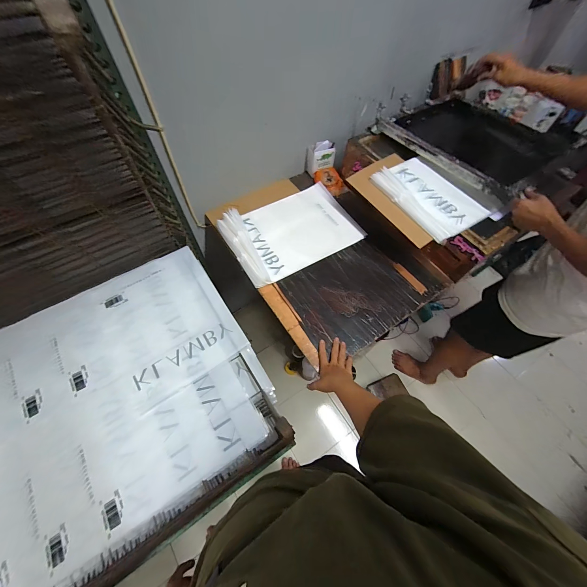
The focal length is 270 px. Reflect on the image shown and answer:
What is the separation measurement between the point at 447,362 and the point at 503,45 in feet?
5.172

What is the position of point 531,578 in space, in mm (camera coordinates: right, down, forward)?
(128, 153, 144)

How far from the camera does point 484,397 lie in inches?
58.07

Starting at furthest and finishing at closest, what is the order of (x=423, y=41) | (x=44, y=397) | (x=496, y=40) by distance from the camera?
(x=496, y=40)
(x=423, y=41)
(x=44, y=397)

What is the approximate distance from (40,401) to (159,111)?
816 millimetres

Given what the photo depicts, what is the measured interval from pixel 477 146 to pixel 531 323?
71.4 cm

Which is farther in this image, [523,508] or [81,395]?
[81,395]

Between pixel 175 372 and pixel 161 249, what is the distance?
390mm

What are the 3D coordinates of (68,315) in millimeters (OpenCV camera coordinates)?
(-619, 61, 737)

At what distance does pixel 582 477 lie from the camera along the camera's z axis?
4.325ft

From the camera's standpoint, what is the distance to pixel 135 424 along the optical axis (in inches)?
23.61

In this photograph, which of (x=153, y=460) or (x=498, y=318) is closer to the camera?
(x=153, y=460)

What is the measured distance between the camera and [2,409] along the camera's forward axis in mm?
619

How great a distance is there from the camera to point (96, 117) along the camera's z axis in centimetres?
49.8

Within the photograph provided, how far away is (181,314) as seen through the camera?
72.1 cm

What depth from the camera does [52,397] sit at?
63.5 centimetres

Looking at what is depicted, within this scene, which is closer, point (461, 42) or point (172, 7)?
point (172, 7)

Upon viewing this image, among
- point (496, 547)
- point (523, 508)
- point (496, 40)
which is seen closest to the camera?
point (496, 547)

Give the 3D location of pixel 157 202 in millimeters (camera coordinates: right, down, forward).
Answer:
(-336, -226, 663)

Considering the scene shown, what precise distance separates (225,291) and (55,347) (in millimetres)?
781

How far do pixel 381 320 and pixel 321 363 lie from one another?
228mm

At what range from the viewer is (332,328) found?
769mm

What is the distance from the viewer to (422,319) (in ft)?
5.467
